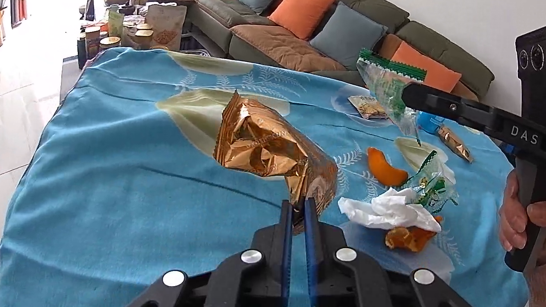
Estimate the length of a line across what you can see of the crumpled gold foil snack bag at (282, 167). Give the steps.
True size ≈ 8.4 cm
Edges: (221, 113), (326, 206)
Size in pixels = sqrt((326 - 221)^2 + (206 - 113)^2) = 140 px
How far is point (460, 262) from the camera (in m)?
0.226
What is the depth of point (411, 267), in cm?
20.5
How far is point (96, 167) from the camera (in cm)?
15.8
